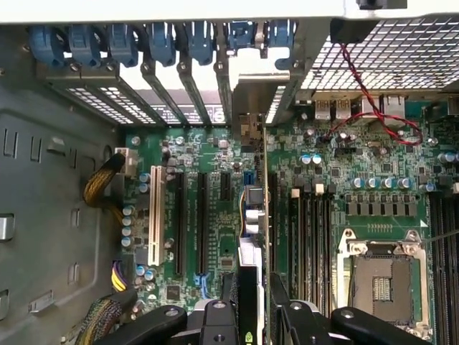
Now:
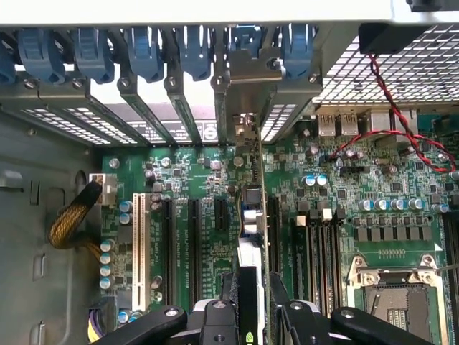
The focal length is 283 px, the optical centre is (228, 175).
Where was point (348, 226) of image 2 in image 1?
[341, 201]
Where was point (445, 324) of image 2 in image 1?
[426, 293]
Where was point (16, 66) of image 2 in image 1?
[64, 54]
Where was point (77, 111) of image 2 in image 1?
[108, 91]
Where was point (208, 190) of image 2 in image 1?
[216, 166]
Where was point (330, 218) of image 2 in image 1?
[322, 191]
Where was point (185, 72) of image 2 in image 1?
[193, 59]
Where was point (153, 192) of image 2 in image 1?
[168, 166]
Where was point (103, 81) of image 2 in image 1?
[129, 65]
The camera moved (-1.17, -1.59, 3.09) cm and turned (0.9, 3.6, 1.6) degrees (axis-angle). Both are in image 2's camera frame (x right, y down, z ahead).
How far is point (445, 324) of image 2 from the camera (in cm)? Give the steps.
Match in image 1: (426, 293)
Lens distortion: small
Without the rotation = (426, 293) rotated by (-0.9, -3.6, -1.6) degrees = (405, 288)
Shift in x = 405 - 445 = -40 px
Pixels from centre = 405 - 228 = 177 px
Depth = (focal length × move right - pixels from centre × move ahead) / shift = (283 × (-1.17) - 177 × 3.09) / (-40) = (-331.11 - 546.93) / (-40) = -878.04 / (-40) = 22.0 cm
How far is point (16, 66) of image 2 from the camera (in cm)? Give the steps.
Match in image 1: (64, 54)
Lens distortion: small
Without the rotation = (64, 54) rotated by (-0.9, -3.6, -1.6) degrees = (37, 60)
Shift in x = 37 - 16 = 21 px
Pixels from centre = 37 - 228 = -191 px
Depth = (focal length × move right - pixels from centre × move ahead) / shift = (283 × (-1.17) - (-191) × 3.09) / 21 = (-331.11 - (-590.19)) / 21 = 259.08 / 21 = 12.3 cm
